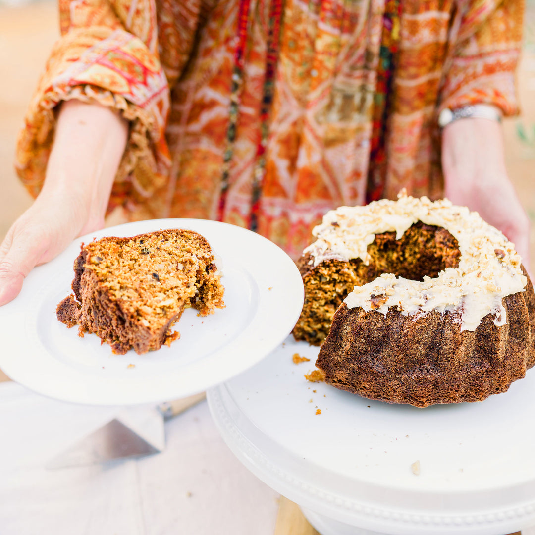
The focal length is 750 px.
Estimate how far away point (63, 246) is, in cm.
55.8
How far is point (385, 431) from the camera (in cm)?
50.5
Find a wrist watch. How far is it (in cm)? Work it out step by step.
Position in the image: (469, 114)
Edge pixels: (438, 116), (501, 111)
Apparent span = sqrt((501 - 438)^2 + (116 - 111)^2) = 63 px
Physical span: about 6.0 cm
Distance from the camera = focal length * physical span / apparent span = 750 * 6.0 / 63 = 71.4 cm
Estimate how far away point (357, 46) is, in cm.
69.8
